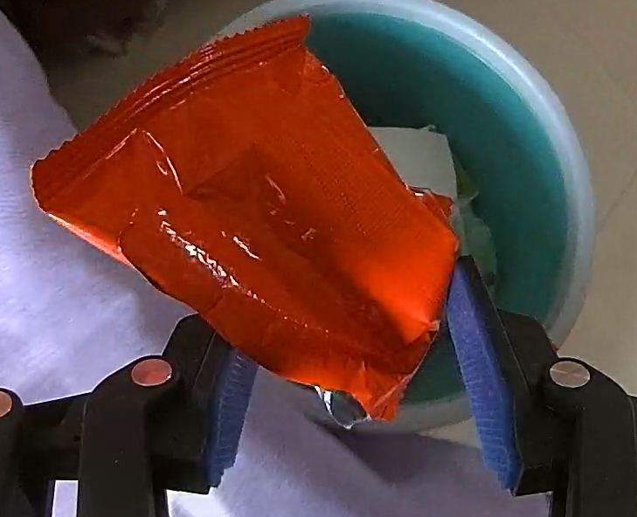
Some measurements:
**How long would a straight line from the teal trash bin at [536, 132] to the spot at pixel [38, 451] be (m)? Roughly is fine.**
0.30m

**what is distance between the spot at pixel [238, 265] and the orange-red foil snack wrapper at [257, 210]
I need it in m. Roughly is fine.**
0.01m

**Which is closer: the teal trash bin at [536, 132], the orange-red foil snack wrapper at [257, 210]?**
the orange-red foil snack wrapper

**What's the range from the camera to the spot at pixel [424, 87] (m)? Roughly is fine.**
0.33m

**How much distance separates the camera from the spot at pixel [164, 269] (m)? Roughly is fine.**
0.09m

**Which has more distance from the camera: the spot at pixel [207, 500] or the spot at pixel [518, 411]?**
the spot at pixel [207, 500]

